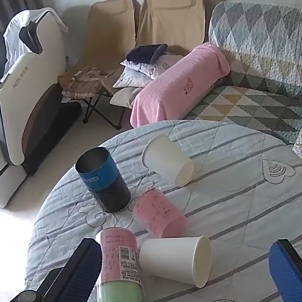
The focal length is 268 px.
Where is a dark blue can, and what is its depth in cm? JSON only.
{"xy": [103, 185], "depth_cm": 42.5}
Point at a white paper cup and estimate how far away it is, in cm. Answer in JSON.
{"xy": [177, 260], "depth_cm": 33.3}
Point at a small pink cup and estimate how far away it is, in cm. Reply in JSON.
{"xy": [158, 213], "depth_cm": 39.3}
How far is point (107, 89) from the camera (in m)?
1.554
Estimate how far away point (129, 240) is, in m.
0.375
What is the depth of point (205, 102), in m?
1.293
